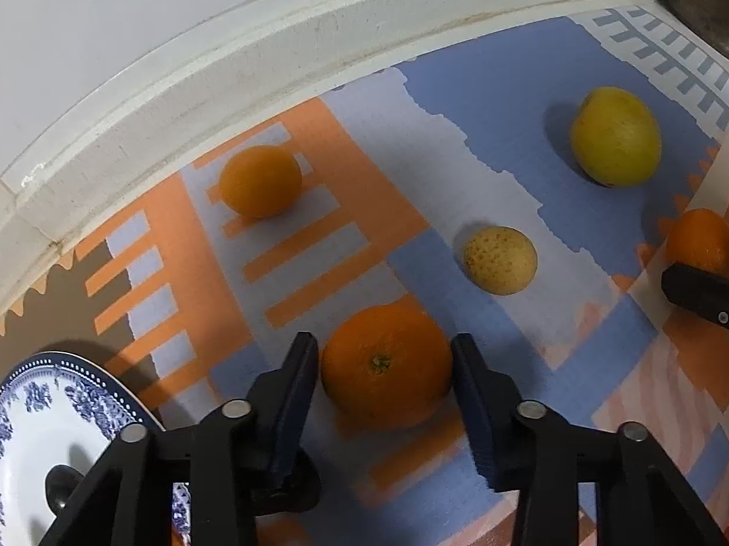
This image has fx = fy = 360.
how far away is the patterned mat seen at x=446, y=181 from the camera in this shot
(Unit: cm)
16.2 centimeters
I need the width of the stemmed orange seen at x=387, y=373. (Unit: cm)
3.9 centimeters
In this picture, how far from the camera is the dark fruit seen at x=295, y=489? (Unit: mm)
91 millimeters
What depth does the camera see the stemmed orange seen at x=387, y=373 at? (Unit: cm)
9.4 centimeters
